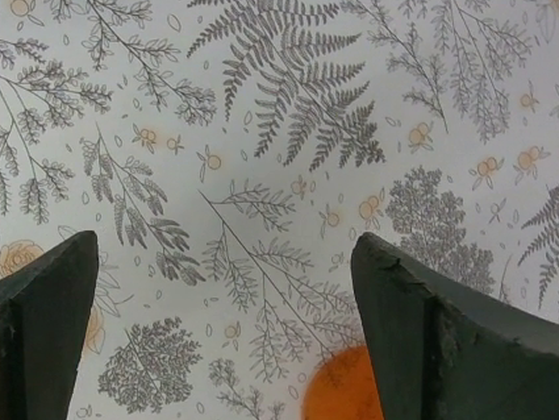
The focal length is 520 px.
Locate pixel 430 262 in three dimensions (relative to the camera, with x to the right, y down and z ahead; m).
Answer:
(0.105, 0.036, 0.374)

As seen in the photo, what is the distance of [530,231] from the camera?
402 mm

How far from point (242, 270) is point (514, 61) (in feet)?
0.789

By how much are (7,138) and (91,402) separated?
0.530ft

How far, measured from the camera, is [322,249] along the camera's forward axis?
34.2 cm

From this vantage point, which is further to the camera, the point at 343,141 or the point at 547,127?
the point at 547,127

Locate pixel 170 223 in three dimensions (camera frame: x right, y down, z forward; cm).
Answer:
(-6.5, 0.8, 30.2)

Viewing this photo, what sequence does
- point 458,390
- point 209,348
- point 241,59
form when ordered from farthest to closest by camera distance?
point 209,348 > point 241,59 > point 458,390

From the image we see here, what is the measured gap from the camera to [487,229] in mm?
387

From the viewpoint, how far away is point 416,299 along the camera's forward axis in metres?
0.104

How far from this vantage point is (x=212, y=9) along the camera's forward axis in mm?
290

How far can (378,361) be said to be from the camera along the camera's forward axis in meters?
0.132

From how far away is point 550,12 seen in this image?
376 mm

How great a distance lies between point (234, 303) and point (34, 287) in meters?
0.230

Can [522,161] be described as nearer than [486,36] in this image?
No

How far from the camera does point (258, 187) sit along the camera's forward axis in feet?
1.045

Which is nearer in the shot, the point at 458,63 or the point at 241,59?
the point at 241,59

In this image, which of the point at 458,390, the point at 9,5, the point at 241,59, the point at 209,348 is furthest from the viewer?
the point at 209,348

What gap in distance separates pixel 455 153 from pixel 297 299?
149 millimetres

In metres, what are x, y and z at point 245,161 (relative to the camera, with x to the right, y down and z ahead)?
(-0.021, -0.030, 0.312)

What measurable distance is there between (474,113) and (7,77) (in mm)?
299

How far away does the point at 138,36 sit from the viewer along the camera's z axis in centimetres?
27.8

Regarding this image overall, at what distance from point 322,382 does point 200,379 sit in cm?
8.6
